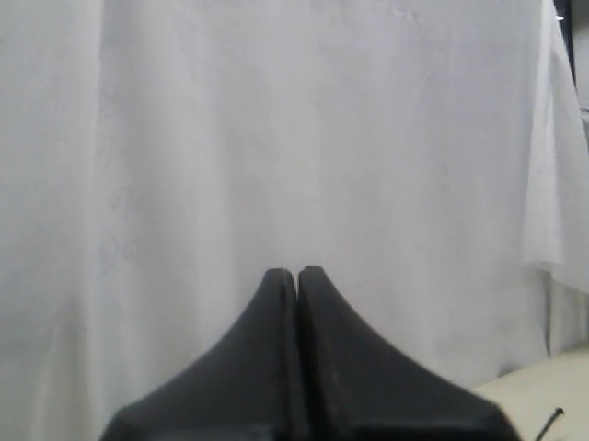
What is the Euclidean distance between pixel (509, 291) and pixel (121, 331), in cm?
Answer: 80.9 cm
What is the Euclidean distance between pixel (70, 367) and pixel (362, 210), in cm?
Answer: 51.3 cm
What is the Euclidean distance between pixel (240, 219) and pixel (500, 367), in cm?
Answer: 70.0 cm
